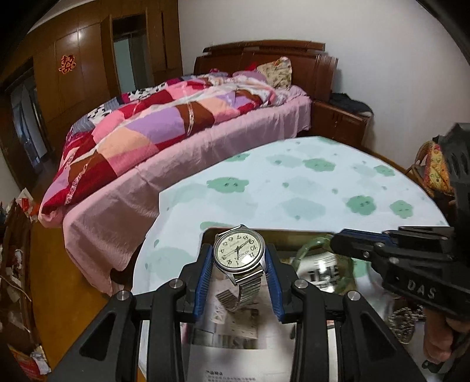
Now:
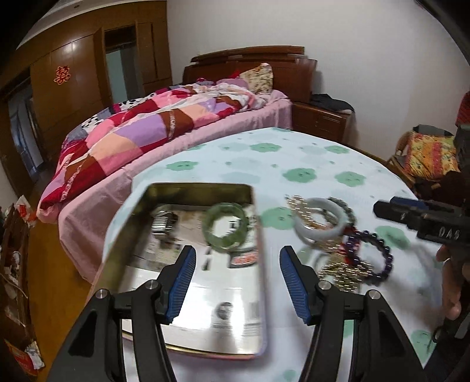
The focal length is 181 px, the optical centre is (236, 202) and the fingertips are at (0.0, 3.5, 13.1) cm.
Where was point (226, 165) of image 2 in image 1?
[283, 188]
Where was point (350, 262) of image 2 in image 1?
[411, 307]
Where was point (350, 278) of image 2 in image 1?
[412, 323]
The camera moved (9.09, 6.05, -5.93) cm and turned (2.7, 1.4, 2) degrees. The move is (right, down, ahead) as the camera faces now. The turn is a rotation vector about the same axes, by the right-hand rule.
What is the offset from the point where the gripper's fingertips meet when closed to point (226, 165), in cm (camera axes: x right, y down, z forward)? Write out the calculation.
Same point in image 1: (283, 188)
Lens distortion: small
With the camera's turn undone = (283, 188) rotated by (-2.7, -1.4, -2) degrees = (278, 195)
Shift in x = 278 − 226 = 52 px
Pixels from centre = 278 − 236 = 42 px
Depth = (focal length × move right − pixels from centre × move ahead) / shift = (181 × 9.09 − 42 × (-5.93)) / 52 = (1645.29 − (-249.06)) / 52 = 1894.35 / 52 = 36.4 cm
Right of the camera = (x − centre x) × depth / focal length = (226 − 236) × 36.4 / 181 = -2.0 cm
Down from the camera = (y − centre y) × depth / focal length = (165 − 202) × 36.4 / 181 = -7.4 cm
Offset = (right, down, depth) − fingertips = (-2.0, -7.4, 36.4) − (0.0, 3.5, 13.1) = (-2.0, -10.9, 23.3) cm
Is that point where the fingertips would close? no
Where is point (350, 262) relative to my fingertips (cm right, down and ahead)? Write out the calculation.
Same point in image 1: (411, 307)
Lens distortion: too large to triangulate
Estimated depth ≈ 17.7 cm
Right of the camera ≈ 13.6 cm
Down from the camera ≈ 7.2 cm
Offset = (right, down, depth) − fingertips = (13.6, 7.2, 17.7) − (0.0, 3.5, 13.1) = (13.6, 3.7, 4.6) cm
Is that point where the fingertips would close? no
